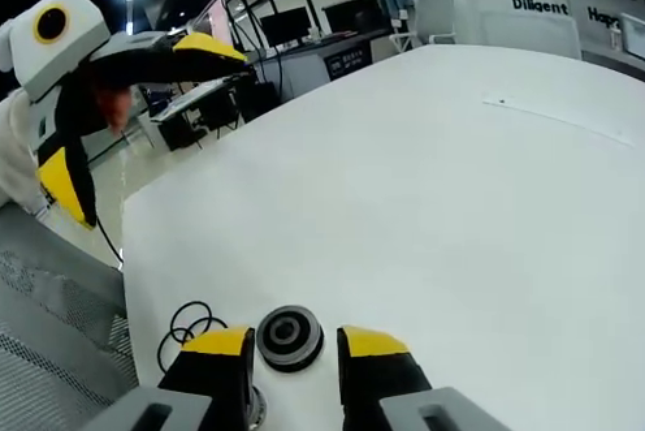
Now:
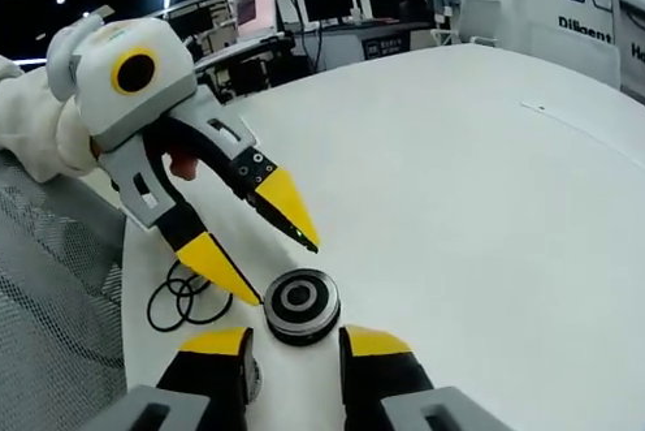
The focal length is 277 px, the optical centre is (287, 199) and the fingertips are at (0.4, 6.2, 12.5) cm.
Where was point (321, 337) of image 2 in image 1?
[309, 362]
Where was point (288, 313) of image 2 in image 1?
[277, 346]
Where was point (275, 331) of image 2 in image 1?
[268, 361]
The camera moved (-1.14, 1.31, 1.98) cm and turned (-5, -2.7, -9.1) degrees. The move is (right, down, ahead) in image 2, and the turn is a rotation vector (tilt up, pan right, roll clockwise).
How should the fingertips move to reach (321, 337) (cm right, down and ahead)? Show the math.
Same point in image 1: (309, 362)
Lens distortion: too large to triangulate
Depth by eye ≈ 13.3 cm
Right of the camera ≈ 1.8 cm
Down from the camera ≈ 7.3 cm
From the fingertips = (right, down, depth) − fingertips = (1.8, 7.3, 13.3) − (0.4, 6.2, 12.5) = (1.4, 1.1, 0.8) cm
Would the fingertips close on that exact spot? maybe
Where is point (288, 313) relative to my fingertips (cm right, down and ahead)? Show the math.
Same point in image 1: (277, 346)
Lens distortion: too large to triangulate
Depth by eye ≈ 13.6 cm
Right of the camera ≈ 0.0 cm
Down from the camera ≈ 5.9 cm
From the fingertips = (right, down, depth) − fingertips = (0.0, 5.9, 13.6) − (0.4, 6.2, 12.5) = (-0.4, -0.3, 1.1) cm
Would the fingertips close on that exact spot? maybe
